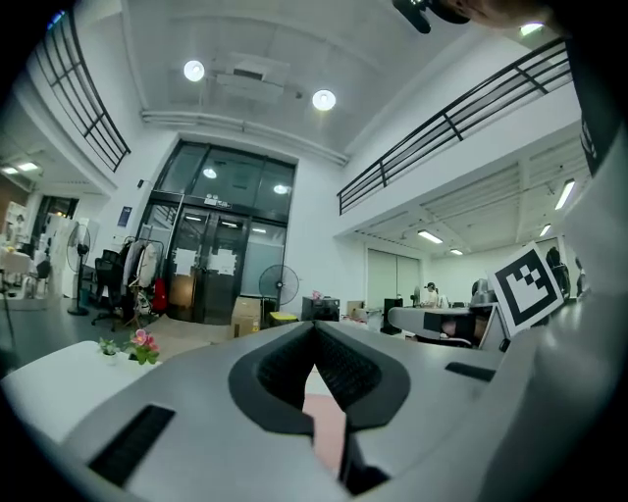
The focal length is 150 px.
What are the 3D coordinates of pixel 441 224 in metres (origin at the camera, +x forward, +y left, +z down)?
(3.274, -3.422, -0.682)

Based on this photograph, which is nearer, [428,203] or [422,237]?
[428,203]

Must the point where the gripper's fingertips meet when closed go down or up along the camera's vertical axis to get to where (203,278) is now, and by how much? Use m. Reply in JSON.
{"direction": "down", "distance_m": 0.637}

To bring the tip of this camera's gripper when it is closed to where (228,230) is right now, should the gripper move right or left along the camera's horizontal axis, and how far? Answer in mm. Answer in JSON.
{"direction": "left", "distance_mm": 2141}

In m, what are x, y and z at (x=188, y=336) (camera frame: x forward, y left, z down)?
(1.969, 2.233, 1.570)

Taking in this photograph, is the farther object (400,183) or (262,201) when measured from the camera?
(262,201)

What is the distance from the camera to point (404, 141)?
2.46 m

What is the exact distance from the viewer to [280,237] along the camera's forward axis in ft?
13.09

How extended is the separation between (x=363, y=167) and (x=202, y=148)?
4.94m

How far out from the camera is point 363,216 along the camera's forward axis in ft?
10.76

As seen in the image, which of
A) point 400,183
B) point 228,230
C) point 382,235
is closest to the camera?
point 400,183

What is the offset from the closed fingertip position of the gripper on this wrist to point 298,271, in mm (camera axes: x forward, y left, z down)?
(3615, 389, 500)

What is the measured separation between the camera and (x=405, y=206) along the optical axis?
8.002 ft

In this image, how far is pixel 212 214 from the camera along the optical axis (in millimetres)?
3294

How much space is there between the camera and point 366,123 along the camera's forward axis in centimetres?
346.8

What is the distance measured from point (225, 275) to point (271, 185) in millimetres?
2824

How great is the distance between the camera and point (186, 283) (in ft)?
9.12

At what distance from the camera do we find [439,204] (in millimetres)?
2503

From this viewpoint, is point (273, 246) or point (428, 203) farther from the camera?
point (273, 246)

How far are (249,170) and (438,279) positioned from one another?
29.654 ft

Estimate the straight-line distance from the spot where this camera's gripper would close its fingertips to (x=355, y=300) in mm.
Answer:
4618

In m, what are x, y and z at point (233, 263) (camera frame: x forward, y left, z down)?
(3.325, 1.944, 0.337)

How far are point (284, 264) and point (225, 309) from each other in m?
1.80

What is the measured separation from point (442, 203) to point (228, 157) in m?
5.72

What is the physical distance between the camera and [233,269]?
10.838 feet

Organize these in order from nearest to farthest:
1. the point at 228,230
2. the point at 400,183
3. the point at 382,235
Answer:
the point at 400,183 < the point at 228,230 < the point at 382,235

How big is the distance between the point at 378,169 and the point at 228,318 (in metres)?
5.02
